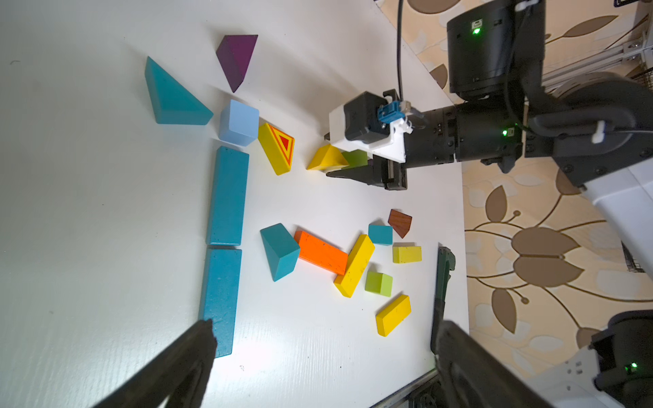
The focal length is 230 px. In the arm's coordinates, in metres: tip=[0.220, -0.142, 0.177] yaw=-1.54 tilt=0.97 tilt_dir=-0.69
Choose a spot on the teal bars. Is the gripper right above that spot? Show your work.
Teal bars: pixel (228, 198)
Going straight down, the gripper lands at: (208, 289)
Offset right in the image ≈ 0.008 m
Offset up in the image ≈ 0.079 m
Image right, in the arm's axes = (cos(yaw), sin(yaw)) = (cos(-1.54), sin(-1.54)) = (0.031, -1.000)
Image up, in the arm's axes = (-sin(yaw), cos(yaw)) = (1.000, 0.031)
Move = offset right * image right + offset up * image up = 0.008 * (0.031, -1.000) + 0.079 * (1.000, 0.031) = (0.079, -0.006) m
New position = tip + move = (0.220, -0.142) + (0.079, -0.006) = (0.299, -0.148) m
Distance to move = sqrt(0.079^2 + (-0.006)^2) = 0.079 m
Lined up (within 0.02 m)? 0.079 >= 0.02, so no
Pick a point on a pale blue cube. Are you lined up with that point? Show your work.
Pale blue cube: pixel (238, 122)
Going straight down, the gripper lands at: (208, 289)
Offset right in the image ≈ 0.006 m
Offset up in the image ≈ 0.146 m
Image right, in the arm's axes = (cos(yaw), sin(yaw)) = (cos(-1.54), sin(-1.54)) = (0.031, -1.000)
Image up, in the arm's axes = (-sin(yaw), cos(yaw)) = (1.000, 0.031)
Move = offset right * image right + offset up * image up = 0.006 * (0.031, -1.000) + 0.146 * (1.000, 0.031) = (0.146, -0.001) m
New position = tip + move = (0.220, -0.142) + (0.146, -0.001) = (0.366, -0.143) m
Distance to move = sqrt(0.146^2 + (-0.001)^2) = 0.146 m
Lined up (within 0.02 m)? 0.146 >= 0.02, so no
